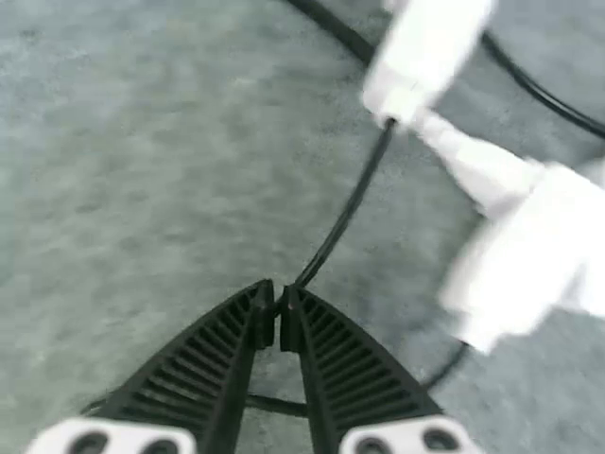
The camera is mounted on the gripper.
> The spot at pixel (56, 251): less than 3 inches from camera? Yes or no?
no
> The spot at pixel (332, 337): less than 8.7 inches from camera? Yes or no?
yes
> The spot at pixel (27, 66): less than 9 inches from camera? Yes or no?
yes
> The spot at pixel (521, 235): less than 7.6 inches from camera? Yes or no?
yes
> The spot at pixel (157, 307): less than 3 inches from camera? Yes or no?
no
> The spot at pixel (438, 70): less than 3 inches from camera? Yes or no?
no
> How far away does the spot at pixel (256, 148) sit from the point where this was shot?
5.6 inches
